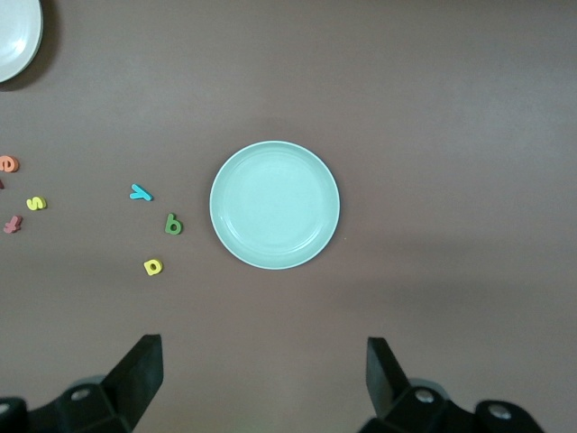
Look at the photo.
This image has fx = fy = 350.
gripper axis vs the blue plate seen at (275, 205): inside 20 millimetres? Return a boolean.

False

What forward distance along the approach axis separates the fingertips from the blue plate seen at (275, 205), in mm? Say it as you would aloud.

Three hundred ninety-seven millimetres.

